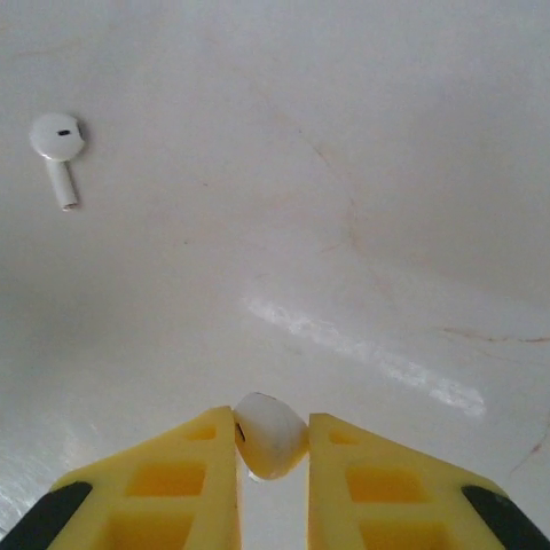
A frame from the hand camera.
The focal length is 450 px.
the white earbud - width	0.6 inches
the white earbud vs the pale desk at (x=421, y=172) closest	The white earbud
